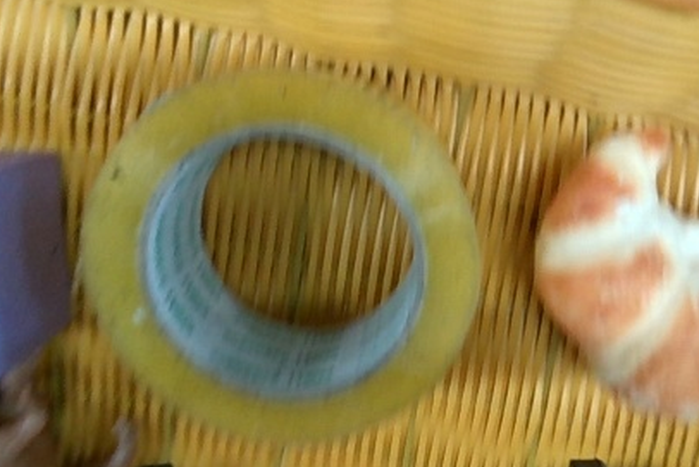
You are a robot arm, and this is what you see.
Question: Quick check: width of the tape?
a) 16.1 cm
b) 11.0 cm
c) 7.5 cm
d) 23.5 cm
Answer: b) 11.0 cm

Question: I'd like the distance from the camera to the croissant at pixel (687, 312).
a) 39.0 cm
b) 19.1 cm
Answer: b) 19.1 cm

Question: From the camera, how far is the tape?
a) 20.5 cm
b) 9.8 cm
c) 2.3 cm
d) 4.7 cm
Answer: a) 20.5 cm

